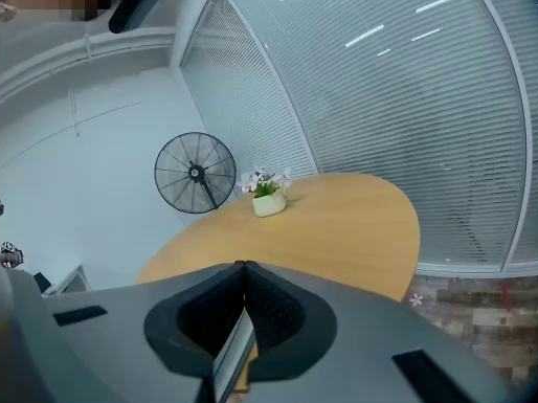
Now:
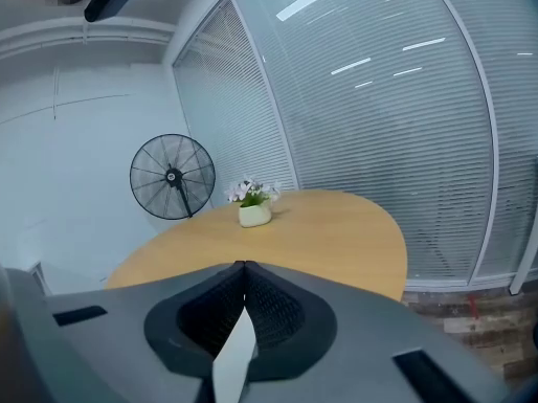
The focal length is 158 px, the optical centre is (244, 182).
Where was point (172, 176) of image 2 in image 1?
[195, 172]
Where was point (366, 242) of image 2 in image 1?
[379, 230]
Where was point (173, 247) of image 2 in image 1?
[195, 240]
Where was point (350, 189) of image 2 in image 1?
[372, 170]
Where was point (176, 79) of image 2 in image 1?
[185, 78]
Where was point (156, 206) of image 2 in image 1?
[183, 202]
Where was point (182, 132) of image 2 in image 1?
[199, 129]
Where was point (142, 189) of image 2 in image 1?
[168, 188]
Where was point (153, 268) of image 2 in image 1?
[177, 261]
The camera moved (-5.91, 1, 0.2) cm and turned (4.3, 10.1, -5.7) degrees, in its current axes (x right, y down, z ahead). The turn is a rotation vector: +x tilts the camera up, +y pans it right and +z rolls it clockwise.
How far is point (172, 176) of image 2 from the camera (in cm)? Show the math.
In image 1: (195, 172)
Lens distortion: small
With the camera's turn undone = (195, 172) rotated by (-4.3, -10.1, 5.7) degrees = (163, 177)
Shift in x = 163 - 172 = -9 px, too small to triangulate
Estimated depth: about 138.2 cm
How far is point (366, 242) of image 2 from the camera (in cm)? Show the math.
In image 1: (379, 230)
Lens distortion: too large to triangulate
Estimated depth: about 28.9 cm
